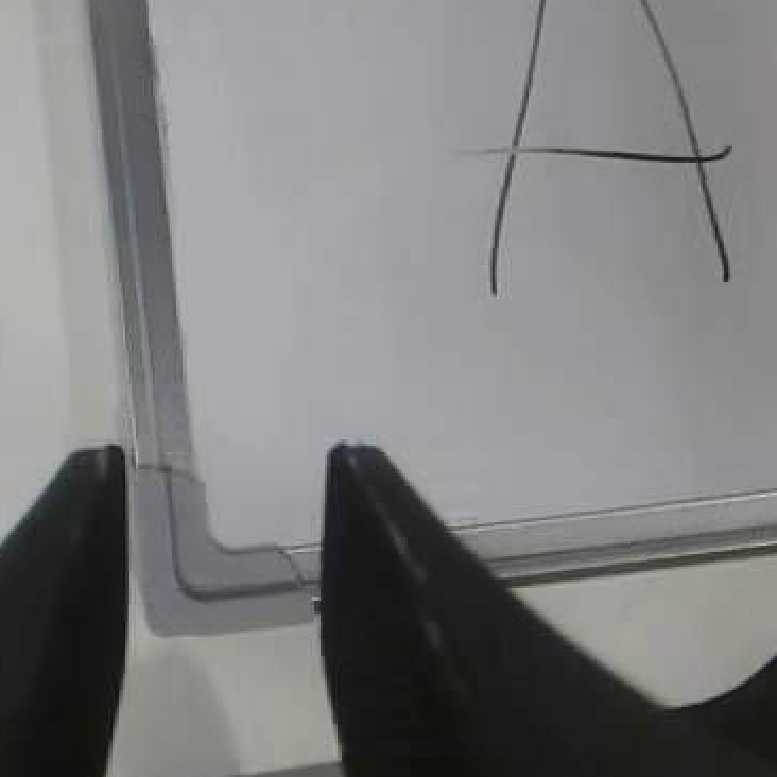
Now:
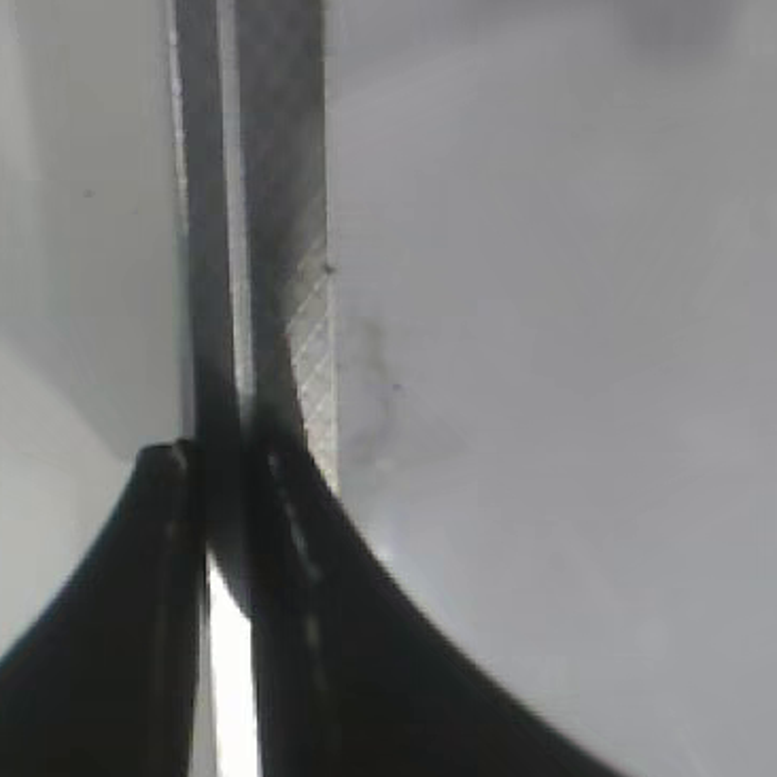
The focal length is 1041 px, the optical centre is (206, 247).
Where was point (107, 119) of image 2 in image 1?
out of view
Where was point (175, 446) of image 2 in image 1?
on the gripper
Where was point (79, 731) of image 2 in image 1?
on the gripper
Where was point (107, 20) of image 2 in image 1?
out of view
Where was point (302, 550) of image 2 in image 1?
on the gripper
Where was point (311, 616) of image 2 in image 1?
on the gripper
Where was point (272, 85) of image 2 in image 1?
out of view
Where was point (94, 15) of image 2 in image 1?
out of view
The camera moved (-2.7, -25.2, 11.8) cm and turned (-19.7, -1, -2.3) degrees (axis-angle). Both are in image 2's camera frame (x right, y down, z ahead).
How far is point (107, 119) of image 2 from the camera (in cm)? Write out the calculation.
In image 1: out of view, so can't triangulate
Depth ≈ 12.5 cm
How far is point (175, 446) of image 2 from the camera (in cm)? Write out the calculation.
In image 1: it moves with the camera, so can't triangulate
Depth ≈ 11.5 cm
